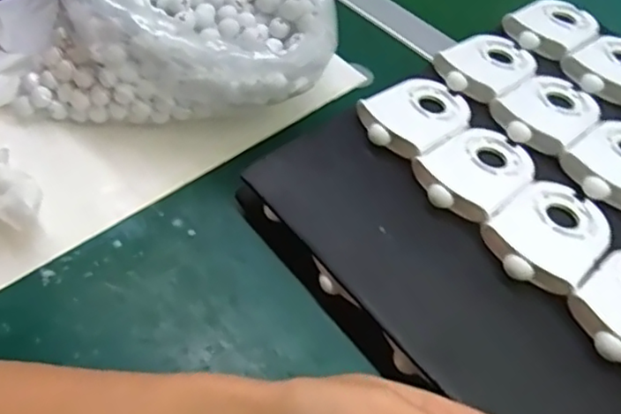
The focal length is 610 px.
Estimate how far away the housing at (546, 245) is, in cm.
37.4
